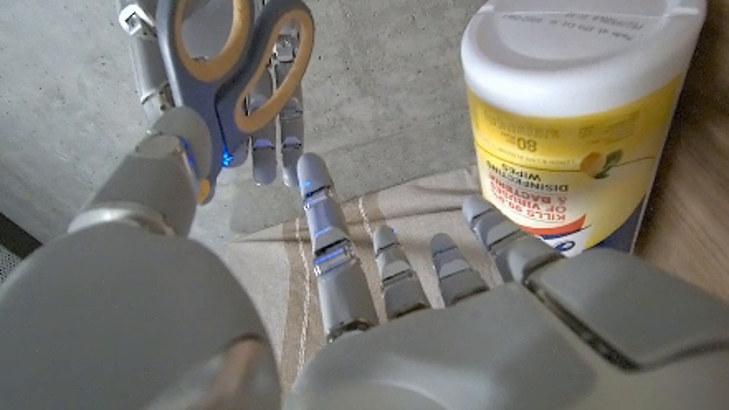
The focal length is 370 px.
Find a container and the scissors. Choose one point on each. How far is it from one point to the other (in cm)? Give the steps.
Container: pixel (579, 40), depth ≈ 17.2 cm
Scissors: pixel (212, 81), depth ≈ 17.7 cm
Difference in the image plane ≈ 17.4 cm
Depth difference = 17.7 − 17.2 = 0.5 cm
Total distance = √(difference in the image plane² + depth difference²) = √(17.4² + 0.5²) = 17.4 cm
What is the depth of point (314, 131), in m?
0.967
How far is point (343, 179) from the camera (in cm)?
107.1
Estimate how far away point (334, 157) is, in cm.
102.1
